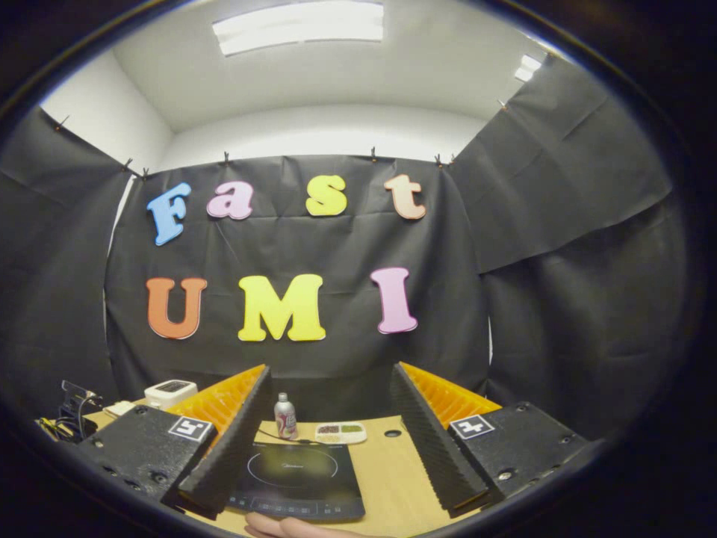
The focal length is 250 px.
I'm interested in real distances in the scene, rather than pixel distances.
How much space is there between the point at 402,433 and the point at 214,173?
5.376 ft

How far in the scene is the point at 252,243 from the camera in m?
1.043

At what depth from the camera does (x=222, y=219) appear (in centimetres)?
103.6

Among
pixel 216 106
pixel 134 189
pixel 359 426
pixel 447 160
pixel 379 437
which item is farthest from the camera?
pixel 216 106

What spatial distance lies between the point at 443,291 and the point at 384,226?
0.461 m

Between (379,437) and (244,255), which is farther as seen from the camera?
(244,255)

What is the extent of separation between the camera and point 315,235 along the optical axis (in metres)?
1.126

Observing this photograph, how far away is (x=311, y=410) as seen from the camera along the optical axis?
0.839 meters

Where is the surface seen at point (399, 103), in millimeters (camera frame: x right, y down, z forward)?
(537, -2090, 2055)

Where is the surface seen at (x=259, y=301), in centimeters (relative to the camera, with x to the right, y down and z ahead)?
(-42.3, 15.9, 96.6)

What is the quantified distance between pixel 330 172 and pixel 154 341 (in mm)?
1357

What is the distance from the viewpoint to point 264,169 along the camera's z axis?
1169 mm

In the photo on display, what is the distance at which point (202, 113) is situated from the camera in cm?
153.4

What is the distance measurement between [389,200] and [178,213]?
113.6 centimetres

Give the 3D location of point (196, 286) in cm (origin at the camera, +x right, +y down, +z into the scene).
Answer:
(-72.7, 8.8, 90.4)

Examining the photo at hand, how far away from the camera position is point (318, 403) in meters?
0.857

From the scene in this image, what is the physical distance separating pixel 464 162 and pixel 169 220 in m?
1.668

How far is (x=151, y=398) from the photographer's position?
16.87 inches

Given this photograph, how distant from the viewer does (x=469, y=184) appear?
1.161 metres

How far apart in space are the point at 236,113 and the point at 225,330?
2400mm

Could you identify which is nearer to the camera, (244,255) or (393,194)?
(244,255)

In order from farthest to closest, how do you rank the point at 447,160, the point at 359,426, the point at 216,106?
1. the point at 216,106
2. the point at 447,160
3. the point at 359,426
